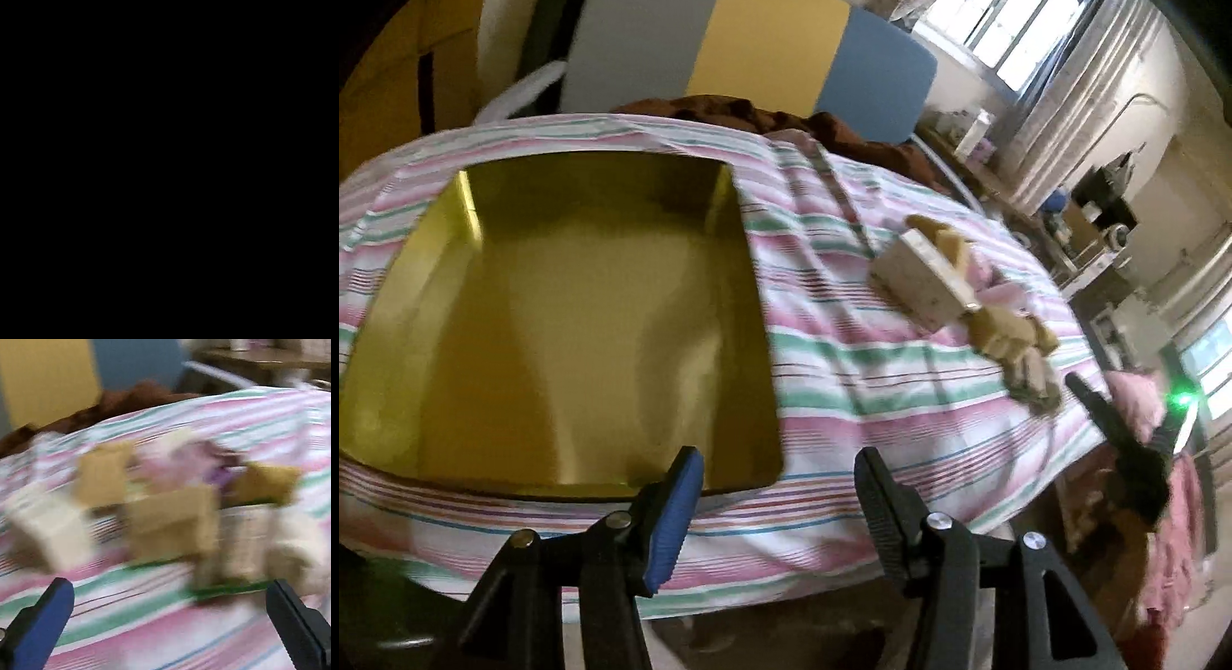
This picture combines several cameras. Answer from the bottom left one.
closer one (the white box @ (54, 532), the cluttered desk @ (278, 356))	white box
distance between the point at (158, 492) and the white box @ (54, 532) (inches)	5
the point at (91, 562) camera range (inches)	10
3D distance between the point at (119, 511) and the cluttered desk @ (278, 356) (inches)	44
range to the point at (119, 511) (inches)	12
